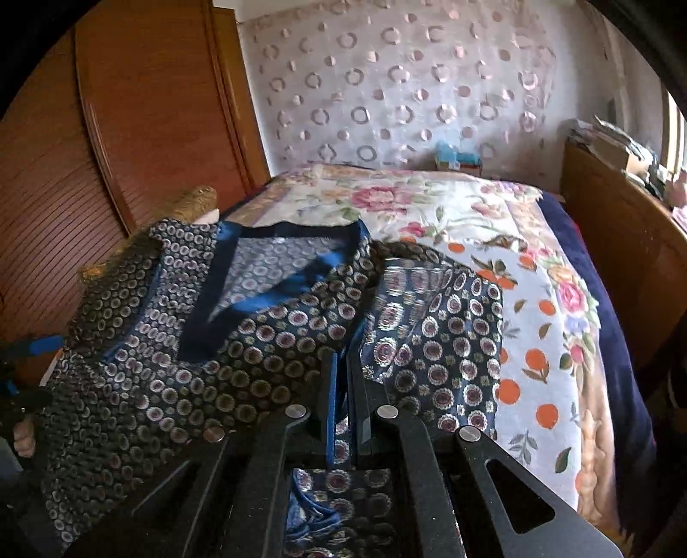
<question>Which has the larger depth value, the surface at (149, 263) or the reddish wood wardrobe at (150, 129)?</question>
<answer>the reddish wood wardrobe at (150, 129)</answer>
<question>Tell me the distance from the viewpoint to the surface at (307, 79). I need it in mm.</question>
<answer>1526 mm</answer>
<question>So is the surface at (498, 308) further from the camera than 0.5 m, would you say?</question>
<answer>no</answer>
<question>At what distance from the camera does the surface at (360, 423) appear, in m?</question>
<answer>0.078 m</answer>
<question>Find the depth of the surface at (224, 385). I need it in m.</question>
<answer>0.213 m</answer>
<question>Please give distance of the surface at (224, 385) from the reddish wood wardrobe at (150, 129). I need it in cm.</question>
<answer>95.4 cm</answer>
